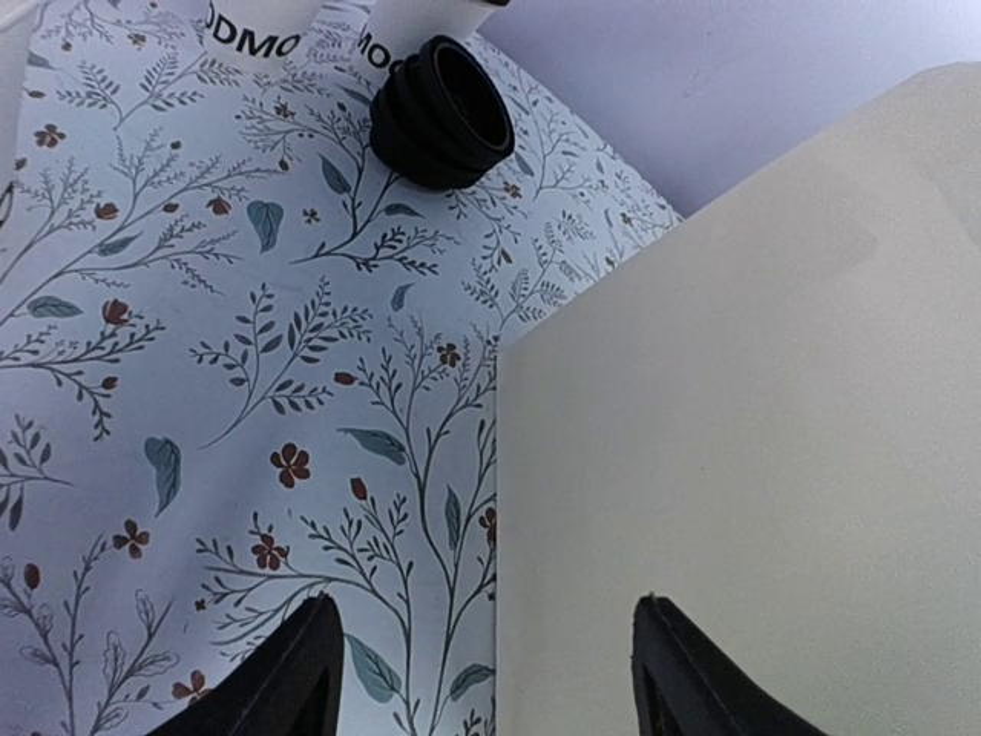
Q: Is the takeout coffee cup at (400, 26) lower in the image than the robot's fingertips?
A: No.
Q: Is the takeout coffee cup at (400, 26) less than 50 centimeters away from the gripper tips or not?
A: Yes.
